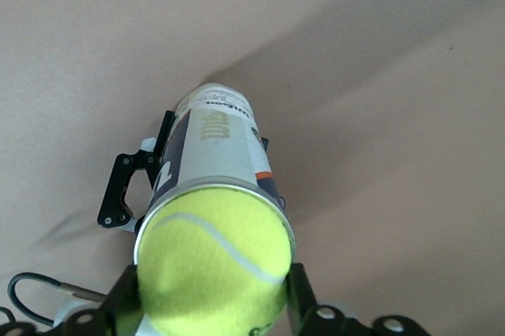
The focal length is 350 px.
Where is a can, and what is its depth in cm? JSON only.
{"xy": [214, 146], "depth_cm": 18.4}
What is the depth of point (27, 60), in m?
0.33
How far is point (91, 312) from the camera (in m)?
0.11
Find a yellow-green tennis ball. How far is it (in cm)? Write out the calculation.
Pixel: (214, 259)
Endpoints: (138, 270), (288, 270)
Size in pixels = 288 - 138 = 150 px
Physical size: about 5.9 cm
Depth = focal length * physical size / size in pixels = 350 * 5.9 / 150 = 13.8 cm
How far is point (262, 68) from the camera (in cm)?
33.6
